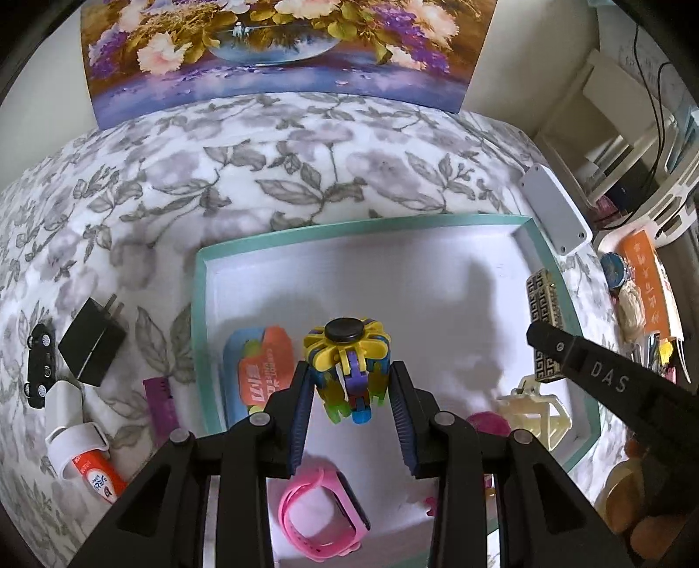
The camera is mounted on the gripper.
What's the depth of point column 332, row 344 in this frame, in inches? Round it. 4
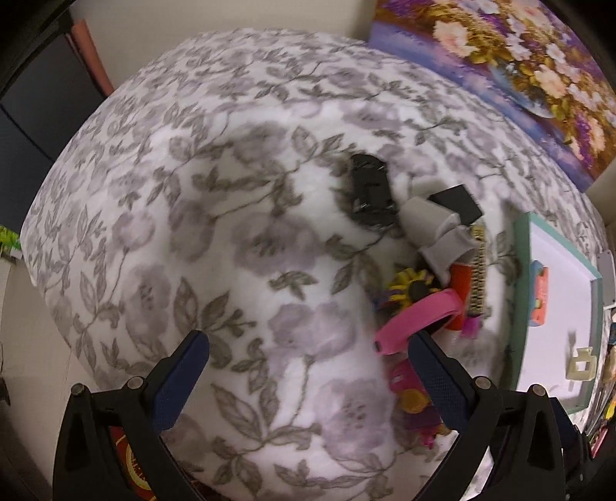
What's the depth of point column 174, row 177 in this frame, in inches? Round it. 8
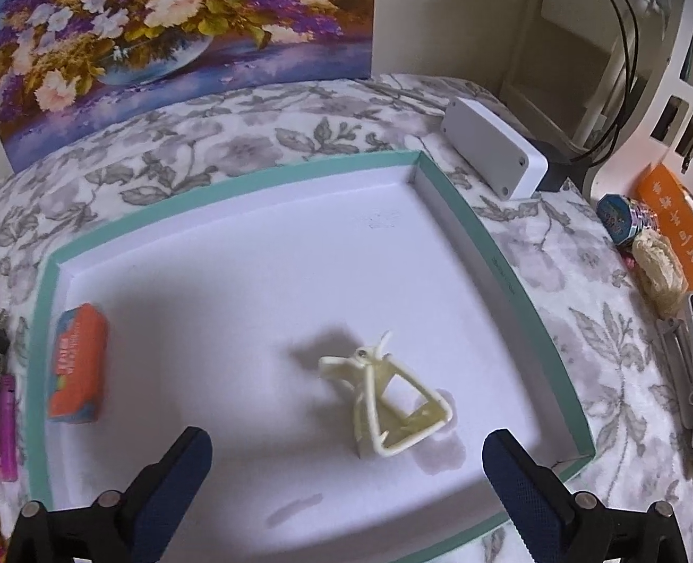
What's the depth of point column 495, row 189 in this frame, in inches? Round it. 10
